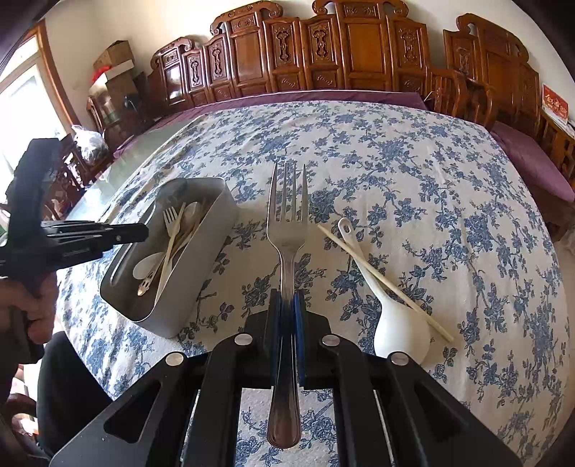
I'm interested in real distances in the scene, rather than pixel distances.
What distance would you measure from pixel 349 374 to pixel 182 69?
1927mm

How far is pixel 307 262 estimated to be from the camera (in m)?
0.237

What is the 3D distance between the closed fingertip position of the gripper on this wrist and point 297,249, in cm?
3.4

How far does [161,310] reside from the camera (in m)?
0.180

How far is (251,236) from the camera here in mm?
275

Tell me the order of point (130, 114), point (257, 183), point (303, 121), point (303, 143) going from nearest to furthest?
point (257, 183) → point (303, 143) → point (303, 121) → point (130, 114)

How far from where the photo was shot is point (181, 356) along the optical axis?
0.217 feet

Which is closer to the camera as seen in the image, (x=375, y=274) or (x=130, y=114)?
(x=375, y=274)

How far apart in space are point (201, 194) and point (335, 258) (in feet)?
0.702

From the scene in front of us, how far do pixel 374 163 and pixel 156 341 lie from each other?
395 mm

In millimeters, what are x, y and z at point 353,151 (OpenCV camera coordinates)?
(119, -161, 354)

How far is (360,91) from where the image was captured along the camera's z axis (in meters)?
0.897

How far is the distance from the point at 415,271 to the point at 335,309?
96 mm

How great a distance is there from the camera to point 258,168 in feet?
1.207

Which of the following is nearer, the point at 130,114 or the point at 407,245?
the point at 407,245

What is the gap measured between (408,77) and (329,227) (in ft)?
3.781

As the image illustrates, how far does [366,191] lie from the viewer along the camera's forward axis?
288mm

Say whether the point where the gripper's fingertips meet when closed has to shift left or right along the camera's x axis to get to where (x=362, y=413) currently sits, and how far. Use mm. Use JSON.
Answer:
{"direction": "right", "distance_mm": 20}

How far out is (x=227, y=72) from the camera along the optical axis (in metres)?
1.109

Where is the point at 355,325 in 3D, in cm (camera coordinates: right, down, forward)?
(6.3, 7.6, 18.6)

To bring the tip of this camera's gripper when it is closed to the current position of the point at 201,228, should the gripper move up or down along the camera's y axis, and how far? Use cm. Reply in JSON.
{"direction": "up", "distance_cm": 5.2}

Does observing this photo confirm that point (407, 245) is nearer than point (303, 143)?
Yes

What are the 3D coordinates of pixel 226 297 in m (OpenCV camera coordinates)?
(-0.065, 0.060, 0.228)

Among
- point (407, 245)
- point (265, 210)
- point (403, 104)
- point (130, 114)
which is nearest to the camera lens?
point (407, 245)

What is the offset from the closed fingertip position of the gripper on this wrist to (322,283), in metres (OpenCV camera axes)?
(0.036, 0.005, 0.089)

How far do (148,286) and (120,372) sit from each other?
125 mm

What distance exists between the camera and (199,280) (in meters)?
0.236
